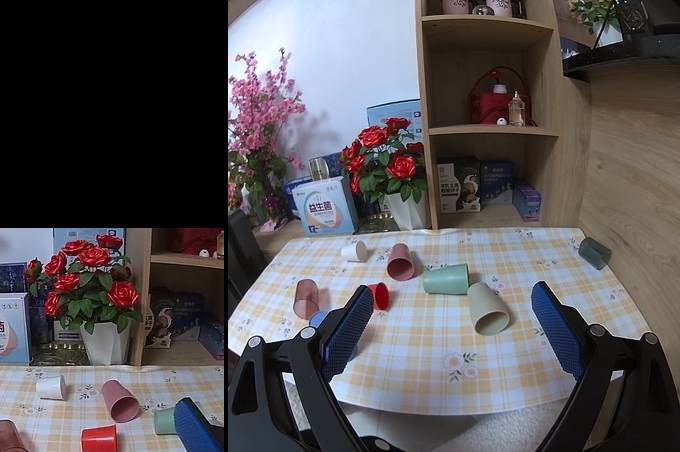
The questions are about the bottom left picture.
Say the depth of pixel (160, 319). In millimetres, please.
977 millimetres.
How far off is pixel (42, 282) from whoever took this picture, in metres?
0.786 metres.
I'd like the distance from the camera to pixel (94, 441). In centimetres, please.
46.2 centimetres.
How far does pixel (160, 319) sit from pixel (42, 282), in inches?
18.7 inches.
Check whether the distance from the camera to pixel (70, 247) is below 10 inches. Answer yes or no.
No.
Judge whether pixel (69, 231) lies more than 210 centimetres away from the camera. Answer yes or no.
No.
